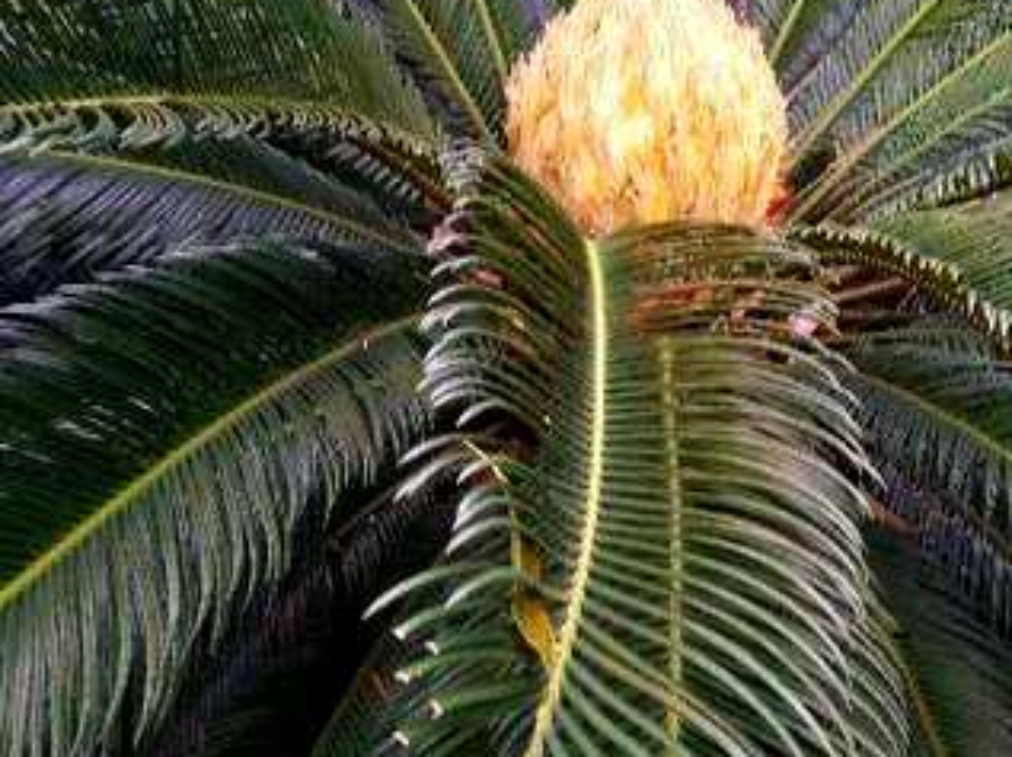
Identify whichever of the surface at (659, 23) and the surface at (630, 499) lies farther from the camera. Use a full sentence.
Of the surface at (659, 23) and the surface at (630, 499), the more distant from the viewpoint is the surface at (659, 23).
Identify whichever of the surface at (87, 531) and the yellow cone at (649, 110) lies farther from the camera. Use a full sentence.
Of the surface at (87, 531) and the yellow cone at (649, 110), the more distant from the viewpoint is the yellow cone at (649, 110).
Checking: how far is the surface at (161, 544) from my camera right now? Roughly is fine. Use a full sentence.
The distance between the camera and the surface at (161, 544) comes out to 194 centimeters.
Distance, the yellow cone at (649, 110) to the surface at (87, 531)? Roughly is fine. Use a full sentence.
The estimated distance from the surface at (87, 531) to the yellow cone at (649, 110) is 68 centimeters.
How far does the surface at (659, 23) sit from the surface at (161, 544)? Roughly is fine. Use a full sentence.
The surface at (161, 544) and the surface at (659, 23) are 72 centimeters apart.
